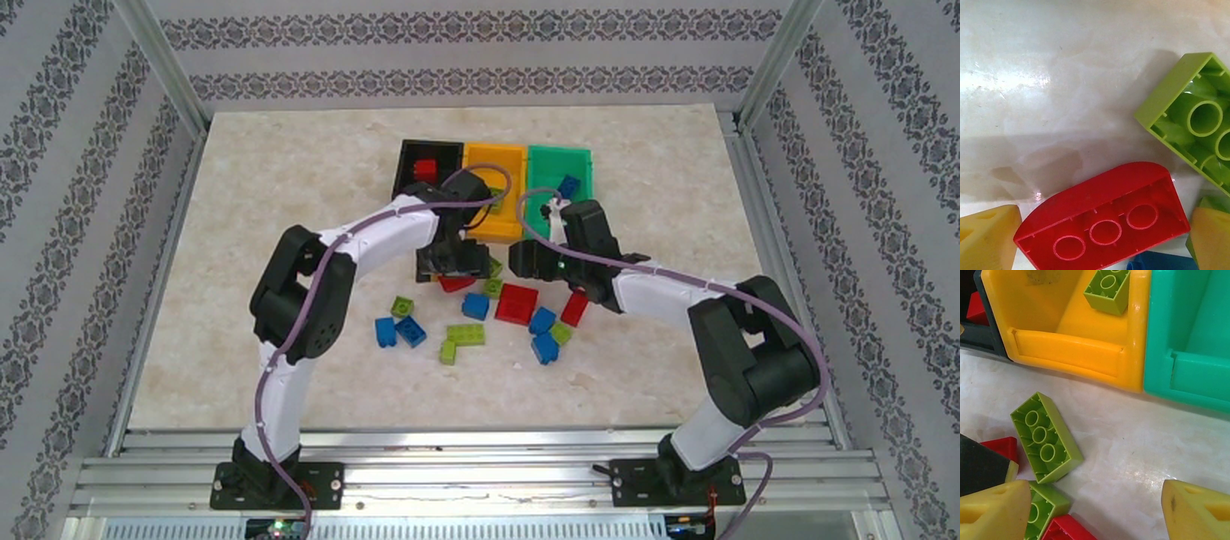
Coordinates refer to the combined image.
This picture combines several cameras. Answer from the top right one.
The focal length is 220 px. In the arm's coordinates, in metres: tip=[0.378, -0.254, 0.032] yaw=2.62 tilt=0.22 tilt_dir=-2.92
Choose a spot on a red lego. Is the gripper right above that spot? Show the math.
Red lego: at (1108, 216)
Going straight down, the gripper lands at: (1106, 217)
Offset right in the picture ≈ 0.000 m
Offset up in the picture ≈ 0.008 m
Picture right, in the arm's axes = (cos(yaw), sin(yaw)) = (cos(2.62), sin(2.62)) = (-0.867, 0.498)
Picture up, in the arm's axes = (-sin(yaw), cos(yaw)) = (-0.498, -0.867)
Move = offset right * picture right + offset up * picture up = 0.000 * (-0.867, 0.498) + 0.008 * (-0.498, -0.867) = (-0.004, -0.007) m
New position = tip + move = (0.378, -0.254) + (-0.004, -0.007) = (0.374, -0.261) m
Length of the move = sqrt((-0.004)^2 + (-0.007)^2) = 0.008 m
Lined up (within 0.02 m)? 0.008 < 0.02, so yes
